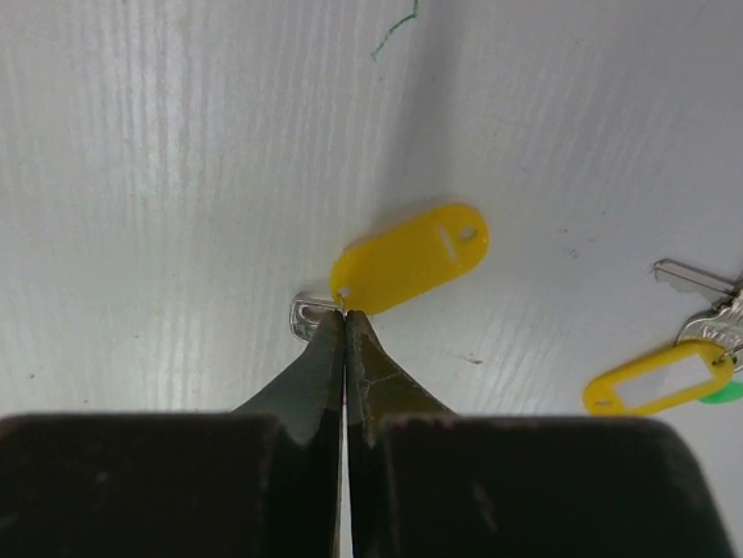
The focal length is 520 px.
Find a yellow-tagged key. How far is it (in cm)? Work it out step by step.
Position in the image: (395, 266)
Edges: (333, 294), (485, 224)
Span in the image = sqrt((485 - 333)**2 + (294 - 224)**2) = 167 px
Actual span ~ 5.0 cm
Depth = focal length * actual span / span in the image = 520 * 5.0 / 167 = 15.6 cm
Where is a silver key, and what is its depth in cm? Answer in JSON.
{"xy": [730, 327], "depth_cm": 16.3}
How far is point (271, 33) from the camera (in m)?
0.12
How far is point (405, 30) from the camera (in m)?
0.12
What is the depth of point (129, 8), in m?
0.12
